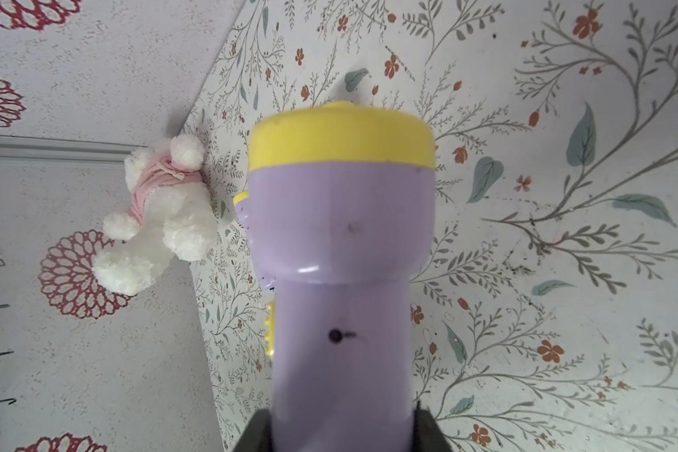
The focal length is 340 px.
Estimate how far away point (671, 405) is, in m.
0.180
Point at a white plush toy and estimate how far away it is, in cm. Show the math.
Location: (167, 224)
Endpoints: (144, 288), (184, 133)
Size in the image = √((184 − 144)² + (288 − 133)²) = 160 px
Actual size ≈ 24.1 cm
Depth = focal length × actual size / size in the image = 340 × 24.1 / 160 = 51.2 cm
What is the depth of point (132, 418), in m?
0.667
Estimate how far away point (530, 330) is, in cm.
23.0
